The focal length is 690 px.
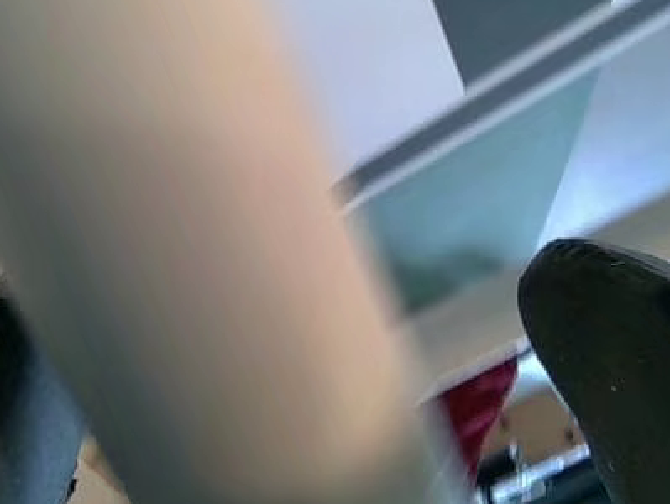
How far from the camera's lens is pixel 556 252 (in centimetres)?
10.1

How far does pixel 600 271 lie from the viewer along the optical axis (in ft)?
0.301

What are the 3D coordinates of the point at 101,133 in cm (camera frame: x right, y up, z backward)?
(-2.1, 1.1, -5.9)

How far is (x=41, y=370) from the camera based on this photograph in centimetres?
7.2

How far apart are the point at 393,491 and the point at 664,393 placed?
0.106 ft

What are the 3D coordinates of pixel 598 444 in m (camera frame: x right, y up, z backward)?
(0.032, -0.024, -0.088)

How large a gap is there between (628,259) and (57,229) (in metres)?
0.070

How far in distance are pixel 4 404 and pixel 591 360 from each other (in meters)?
0.070

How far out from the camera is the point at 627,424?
0.083 metres

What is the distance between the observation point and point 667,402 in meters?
0.077

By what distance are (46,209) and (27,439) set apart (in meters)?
0.025

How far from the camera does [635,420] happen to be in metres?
0.082

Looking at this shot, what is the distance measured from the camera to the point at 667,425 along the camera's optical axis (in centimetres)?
7.7

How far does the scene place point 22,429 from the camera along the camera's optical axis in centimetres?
6.8

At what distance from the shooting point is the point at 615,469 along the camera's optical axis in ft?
0.279

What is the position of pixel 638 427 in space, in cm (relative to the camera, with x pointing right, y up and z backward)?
(3.4, -2.0, -8.1)
